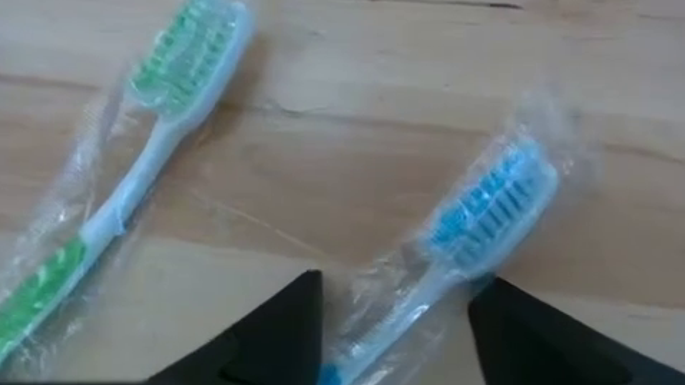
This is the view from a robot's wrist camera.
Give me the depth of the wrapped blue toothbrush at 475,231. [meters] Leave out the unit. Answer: 0.099
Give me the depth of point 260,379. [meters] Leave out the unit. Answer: 0.060
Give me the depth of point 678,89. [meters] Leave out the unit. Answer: 0.102
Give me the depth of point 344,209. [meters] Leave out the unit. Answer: 0.108
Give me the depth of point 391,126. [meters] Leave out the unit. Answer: 0.108
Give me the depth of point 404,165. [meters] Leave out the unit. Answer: 0.107
